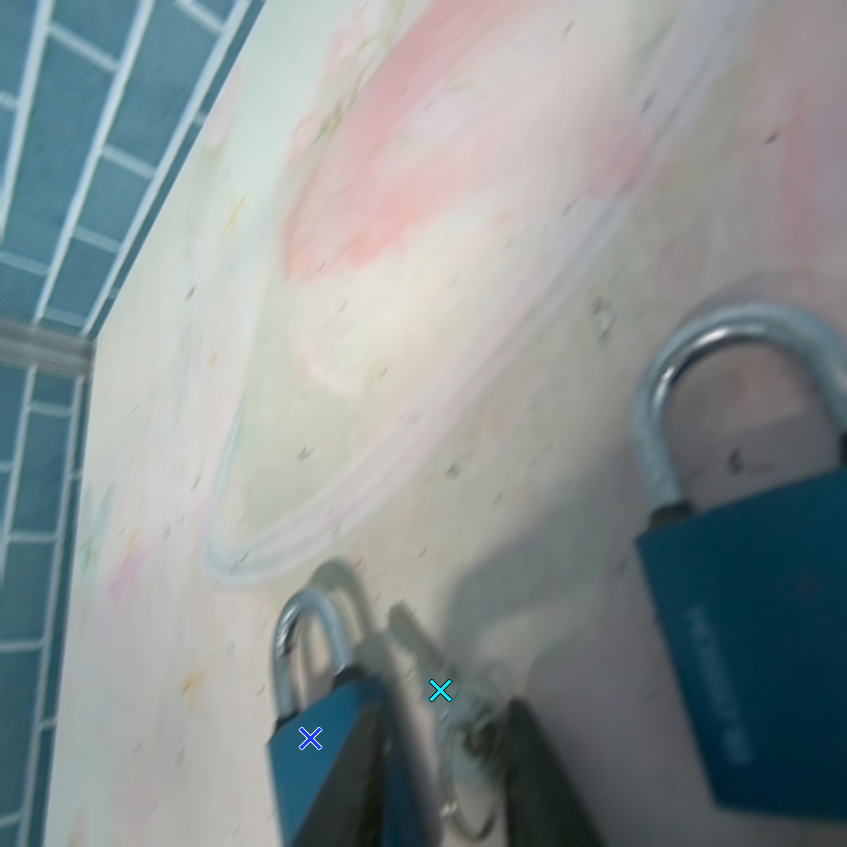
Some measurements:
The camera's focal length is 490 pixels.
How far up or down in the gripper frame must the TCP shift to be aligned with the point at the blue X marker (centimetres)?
Down by 2.1 cm
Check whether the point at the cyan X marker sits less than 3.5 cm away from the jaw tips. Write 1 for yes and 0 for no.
1
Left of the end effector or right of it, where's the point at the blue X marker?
Left
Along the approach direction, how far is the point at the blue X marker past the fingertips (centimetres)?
About 1.3 cm
